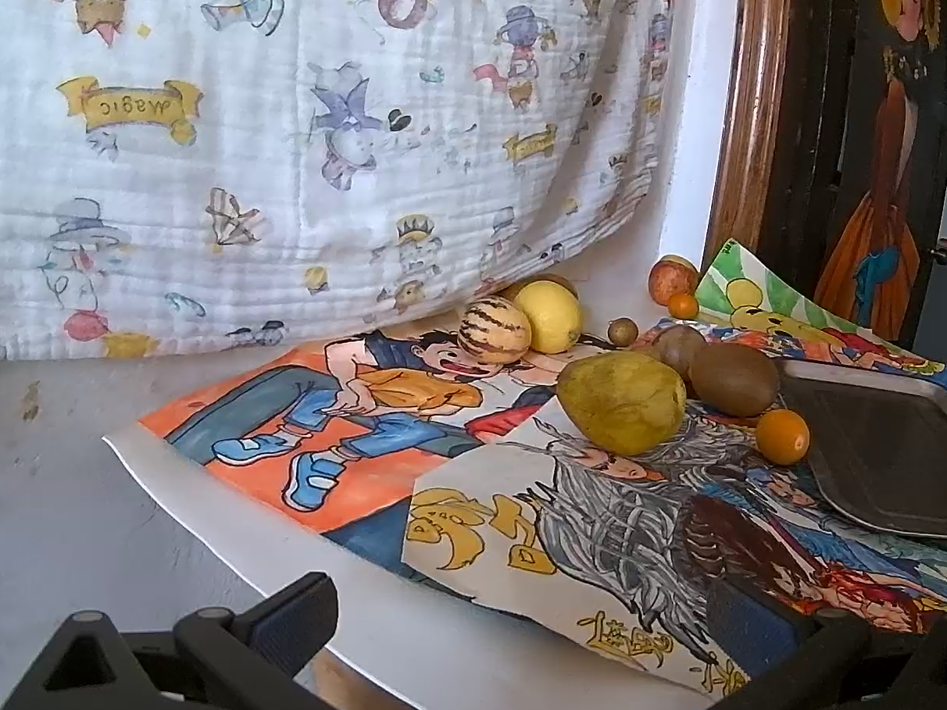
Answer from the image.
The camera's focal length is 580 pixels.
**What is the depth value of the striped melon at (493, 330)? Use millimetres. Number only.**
391

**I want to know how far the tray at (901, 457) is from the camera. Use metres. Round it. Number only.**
0.36

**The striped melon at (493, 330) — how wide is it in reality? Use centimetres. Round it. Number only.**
5

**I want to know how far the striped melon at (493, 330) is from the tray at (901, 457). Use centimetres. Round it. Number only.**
31

